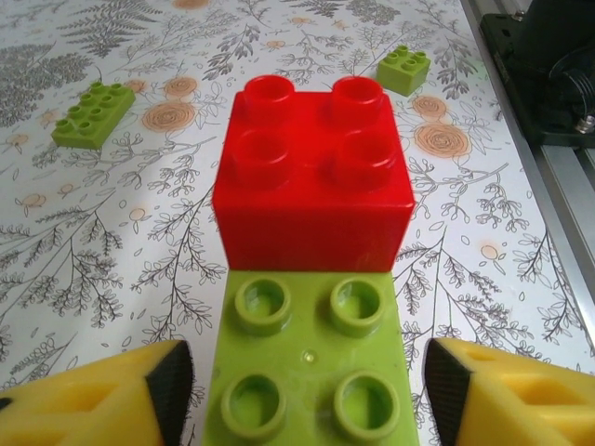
Does a tool sliding straight from the oblong green brick located at (92, 113) to the red brick located at (310, 177) move toward the image's left edge?
[A] no
[B] yes
=> A
If tape were laid horizontally from the left edge of the picture, which would it reach using less tape, the red brick located at (310, 177) or the oblong green brick located at (92, 113)?
[A] the red brick
[B] the oblong green brick
=> B
Which side edge of the image, right or left, would the small green brick located at (403, 70) reach first if pushed sideways along the shortest route out?
[A] right
[B] left
=> A
If a flash went off at the camera, which object would its light reach first, the small green brick located at (403, 70) or the red brick located at (310, 177)?
[A] the small green brick
[B] the red brick
=> B
In a top-to-bottom list of what's in the photo, would the red brick located at (310, 177) be placed after the small green brick located at (403, 70)?
[A] yes
[B] no
=> A
With two side-by-side cameras at this spot, which would have the bigger pixel offset between views: the red brick located at (310, 177) or the small green brick located at (403, 70)?
[A] the small green brick
[B] the red brick
=> B
